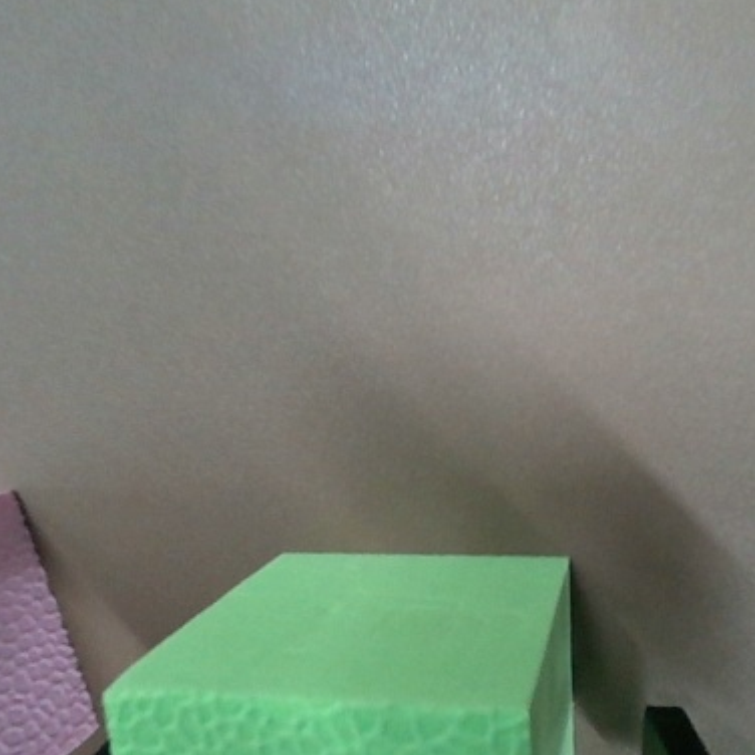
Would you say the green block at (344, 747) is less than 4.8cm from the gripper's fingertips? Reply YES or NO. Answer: NO
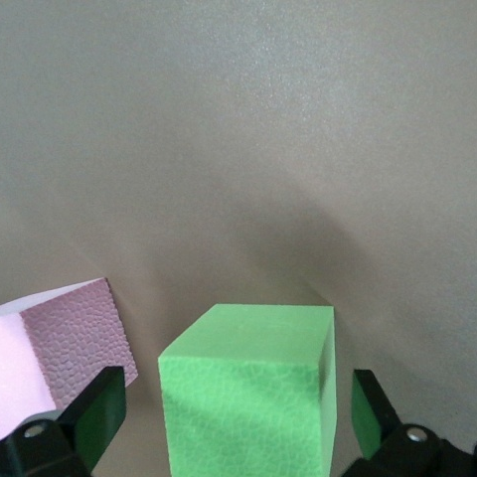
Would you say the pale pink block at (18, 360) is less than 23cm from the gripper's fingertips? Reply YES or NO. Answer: YES
